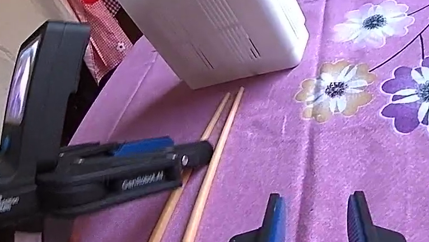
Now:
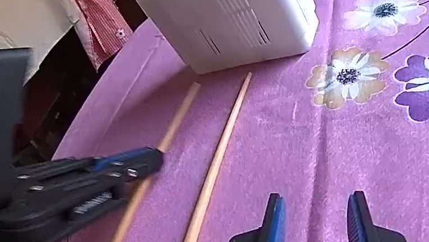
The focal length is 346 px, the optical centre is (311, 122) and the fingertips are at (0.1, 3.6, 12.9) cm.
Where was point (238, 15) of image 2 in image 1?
[228, 31]
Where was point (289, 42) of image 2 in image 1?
[278, 57]
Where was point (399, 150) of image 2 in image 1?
[383, 161]
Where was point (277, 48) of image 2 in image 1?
[267, 62]
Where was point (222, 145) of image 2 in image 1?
[215, 159]
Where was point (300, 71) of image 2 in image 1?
[290, 85]
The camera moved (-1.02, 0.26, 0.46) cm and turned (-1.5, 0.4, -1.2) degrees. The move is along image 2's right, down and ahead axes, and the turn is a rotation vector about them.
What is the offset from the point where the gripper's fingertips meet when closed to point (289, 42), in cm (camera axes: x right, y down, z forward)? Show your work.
Match in image 1: (278, 57)
Lens distortion: small
With the camera's turn undone = (278, 57) rotated by (1.5, -0.4, 1.2) degrees = (277, 47)
Parallax in x = 277 − 289 = -12 px
Pixels from centre = 277 − 311 = -34 px
Depth = (focal length × move right − pixels from centre × move ahead) / parallax = (346 × (-1.02) − (-34) × 0.46) / (-12) = (-352.92 − (-15.64)) / (-12) = -337.28 / (-12) = 28.1 cm
Right of the camera = (x − centre x) × depth / focal length = (289 − 311) × 28.1 / 346 = -1.8 cm
Down from the camera = (y − centre y) × depth / focal length = (42 − 122) × 28.1 / 346 = -6.5 cm
Offset = (right, down, depth) − fingertips = (-1.8, -6.5, 28.1) − (0.1, 3.6, 12.9) = (-1.9, -10.1, 15.2) cm
Between the fingers? no
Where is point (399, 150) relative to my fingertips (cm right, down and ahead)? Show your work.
Match in image 1: (383, 161)
Lens distortion: small
With the camera's turn undone = (383, 161) rotated by (1.5, -0.4, 1.2) degrees = (380, 153)
Parallax in x = 380 − 399 = -19 px
Pixels from centre = 380 − 311 = 69 px
Depth = (focal length × move right − pixels from centre × move ahead) / parallax = (346 × (-1.02) − 69 × 0.46) / (-19) = (-352.92 − 31.74) / (-19) = -384.66 / (-19) = 20.2 cm
Right of the camera = (x − centre x) × depth / focal length = (399 − 311) × 20.2 / 346 = 5.1 cm
Down from the camera = (y − centre y) × depth / focal length = (150 − 122) × 20.2 / 346 = 1.6 cm
Offset = (right, down, depth) − fingertips = (5.1, 1.6, 20.2) − (0.1, 3.6, 12.9) = (5.0, -2.0, 7.3) cm
Between the fingers? no
